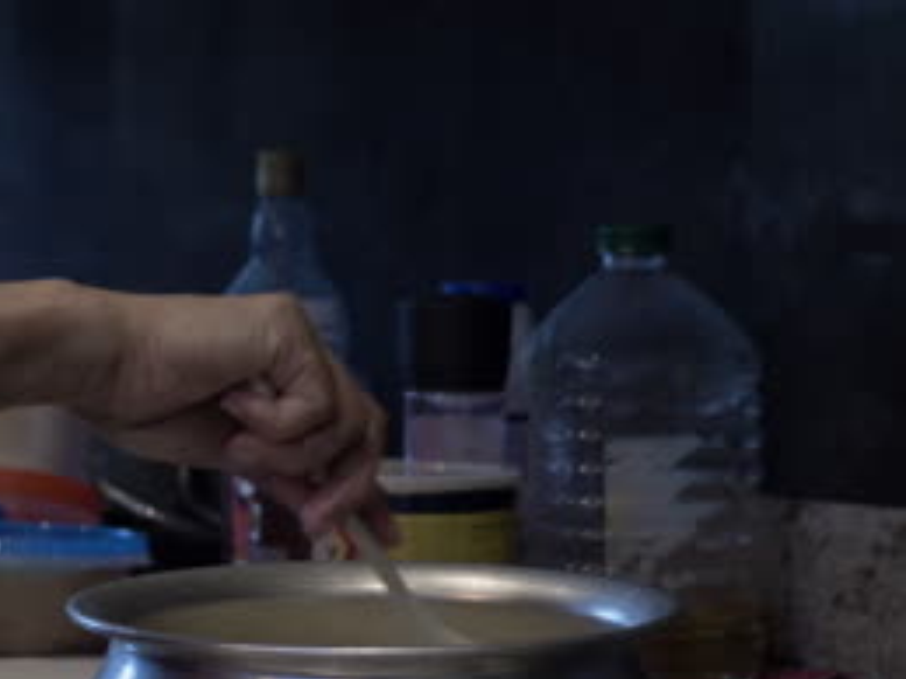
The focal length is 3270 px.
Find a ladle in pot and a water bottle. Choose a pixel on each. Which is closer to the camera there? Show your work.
Ladle in pot: pixel (404, 589), depth ≈ 158.4 cm
Water bottle: pixel (652, 456), depth ≈ 191.9 cm
Depths: 158.4 < 191.9
Answer: ladle in pot
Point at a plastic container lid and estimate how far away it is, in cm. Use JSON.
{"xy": [19, 544], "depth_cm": 196.5}
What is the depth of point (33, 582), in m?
1.967
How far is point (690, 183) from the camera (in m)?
2.024
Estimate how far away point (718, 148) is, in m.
2.005
